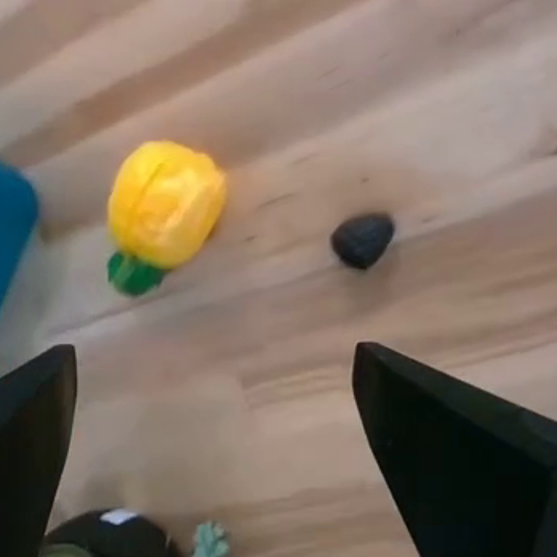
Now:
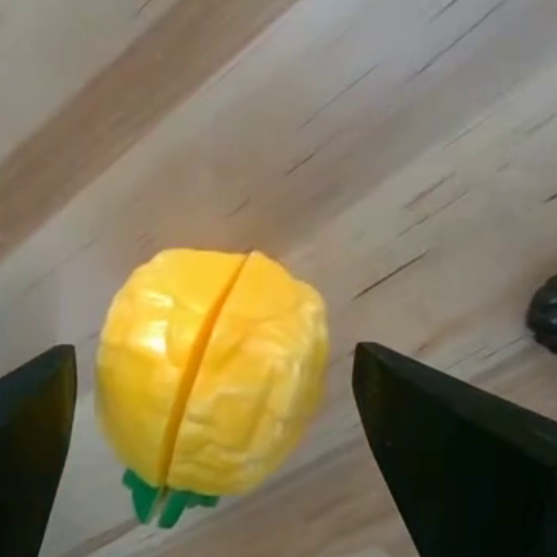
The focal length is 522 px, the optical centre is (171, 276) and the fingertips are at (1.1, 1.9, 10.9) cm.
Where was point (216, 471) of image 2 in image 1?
[149, 235]
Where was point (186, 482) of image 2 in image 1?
[134, 241]
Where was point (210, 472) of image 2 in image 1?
[146, 235]
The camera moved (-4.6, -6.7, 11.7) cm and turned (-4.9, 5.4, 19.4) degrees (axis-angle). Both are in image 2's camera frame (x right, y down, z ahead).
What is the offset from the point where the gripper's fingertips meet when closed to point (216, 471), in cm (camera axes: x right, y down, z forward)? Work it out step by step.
In image 1: (149, 235)
Lens distortion: small
Without the rotation = (149, 235) rotated by (4.9, -5.4, -19.4) degrees = (80, 208)
Shift in y = 208 - 471 = -263 px
Pixels from centre = 208 - 276 = -68 px
Depth = (focal length · move down - pixels from centre · move ahead) / shift = (522 · (-6.7) - (-68) · 11.7) / (-263) = (-3497.4 - (-795.6)) / (-263) = -2701.8 / (-263) = 10.3 cm
Right of the camera = (x - centre x) · depth / focal length = (216 - 171) · 10.3 / 522 = 0.9 cm
Down from the camera = (y - centre y) · depth / focal length = (471 - 276) · 10.3 / 522 = 3.8 cm
From the fingertips = (right, down, depth) - fingertips = (0.9, 3.8, 10.3) - (1.1, 1.9, 10.9) = (-0.2, 1.9, -0.6) cm
Is that point where the fingertips would close? maybe
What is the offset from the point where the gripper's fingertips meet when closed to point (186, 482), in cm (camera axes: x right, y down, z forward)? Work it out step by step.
In image 1: (134, 241)
Lens distortion: small
Without the rotation = (134, 241) rotated by (4.9, -5.4, -19.4) degrees = (67, 219)
Shift in y = 219 - 482 = -263 px
Pixels from centre = 219 - 276 = -57 px
Depth = (focal length · move down - pixels from centre · move ahead) / shift = (522 · (-6.7) - (-57) · 11.7) / (-263) = (-3497.4 - (-666.9)) / (-263) = -2830.5 / (-263) = 10.8 cm
Right of the camera = (x - centre x) · depth / focal length = (186 - 171) · 10.8 / 522 = 0.3 cm
Down from the camera = (y - centre y) · depth / focal length = (482 - 276) · 10.8 / 522 = 4.3 cm
From the fingertips = (right, down, depth) - fingertips = (0.3, 4.3, 10.8) - (1.1, 1.9, 10.9) = (-0.8, 2.4, -0.1) cm
Is that point where the fingertips would close? no
